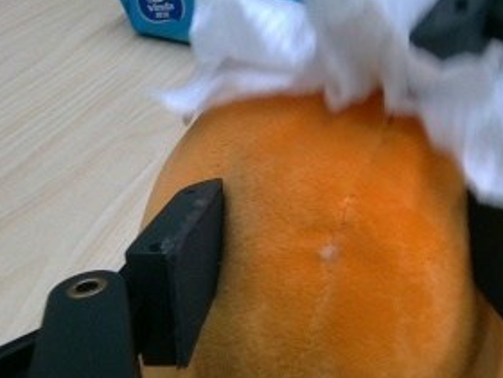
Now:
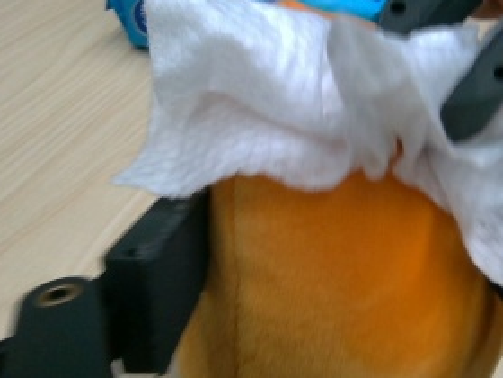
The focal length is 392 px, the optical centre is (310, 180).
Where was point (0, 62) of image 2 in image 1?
[0, 46]
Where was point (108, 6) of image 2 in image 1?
out of view
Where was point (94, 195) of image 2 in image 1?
[96, 175]
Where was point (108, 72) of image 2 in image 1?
[111, 58]
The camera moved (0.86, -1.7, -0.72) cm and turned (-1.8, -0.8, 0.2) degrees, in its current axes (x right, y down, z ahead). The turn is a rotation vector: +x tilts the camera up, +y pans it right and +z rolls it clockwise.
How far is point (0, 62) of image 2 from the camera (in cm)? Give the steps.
Match in image 1: (0, 46)
Lens distortion: small
With the camera's turn undone = (0, 46) rotated by (1.8, 0.8, -0.2) degrees = (5, 35)
Parallax in y = 35 - 62 = -27 px
Pixels from centre = 35 - 180 = -145 px
Depth = (focal length * move down - pixels from centre * move ahead) / parallax = (392 * (-1.7) - (-145) * (-0.72)) / (-27) = (-666.4 - 104.4) / (-27) = -770.8 / (-27) = 28.5 cm
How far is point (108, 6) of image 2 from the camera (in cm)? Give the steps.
Match in image 1: out of view, so can't triangulate
Depth: about 27.9 cm
